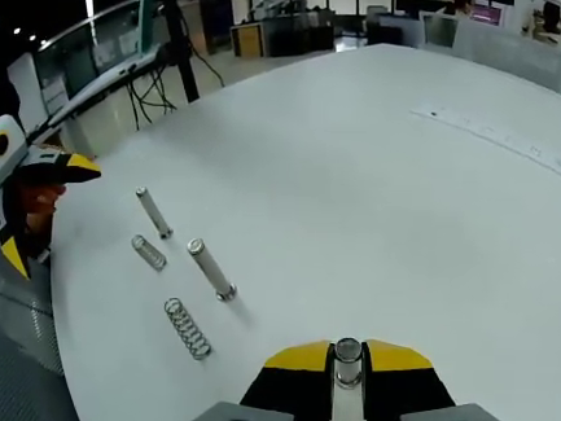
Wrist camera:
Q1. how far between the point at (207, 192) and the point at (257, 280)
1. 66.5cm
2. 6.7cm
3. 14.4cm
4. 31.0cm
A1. 3.

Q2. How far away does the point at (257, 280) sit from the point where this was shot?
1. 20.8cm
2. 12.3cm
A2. 1.

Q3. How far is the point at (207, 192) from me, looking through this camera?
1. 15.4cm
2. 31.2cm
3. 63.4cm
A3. 2.

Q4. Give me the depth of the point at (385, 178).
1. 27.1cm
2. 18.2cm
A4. 1.

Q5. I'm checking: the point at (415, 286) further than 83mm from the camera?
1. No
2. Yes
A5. 2.

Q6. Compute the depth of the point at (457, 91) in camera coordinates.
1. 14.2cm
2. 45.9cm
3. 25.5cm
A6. 2.

